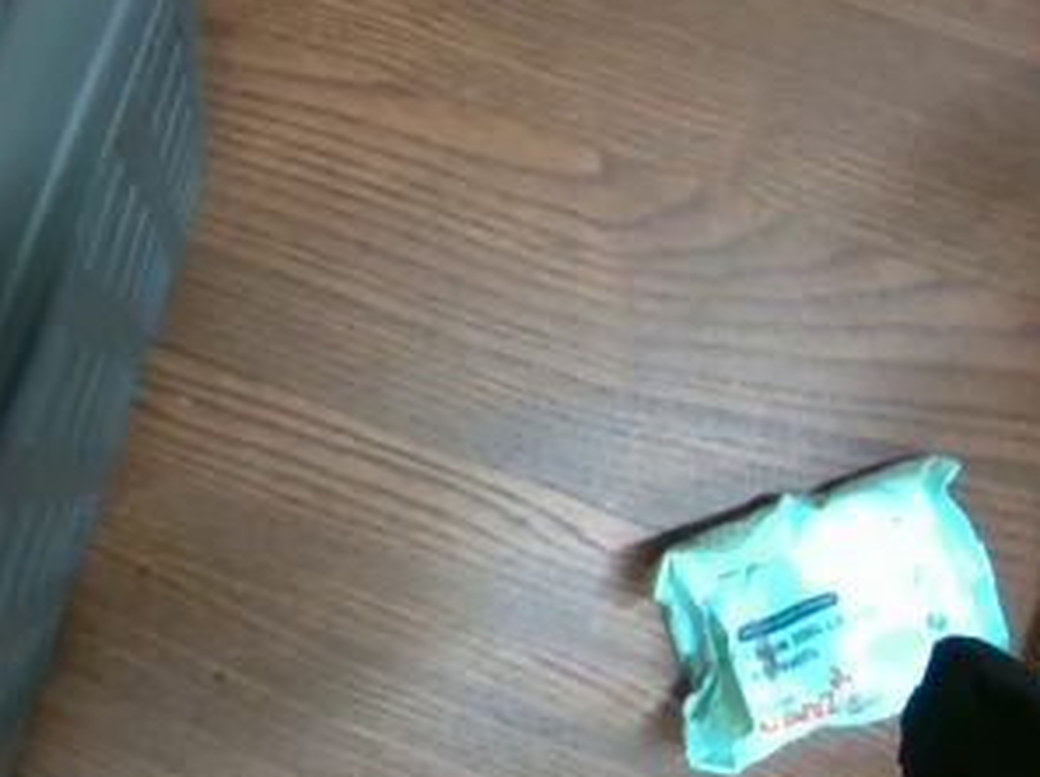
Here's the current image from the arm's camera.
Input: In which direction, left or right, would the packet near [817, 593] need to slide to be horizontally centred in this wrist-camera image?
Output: left
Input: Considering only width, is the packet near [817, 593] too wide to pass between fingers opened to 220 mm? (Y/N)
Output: N.
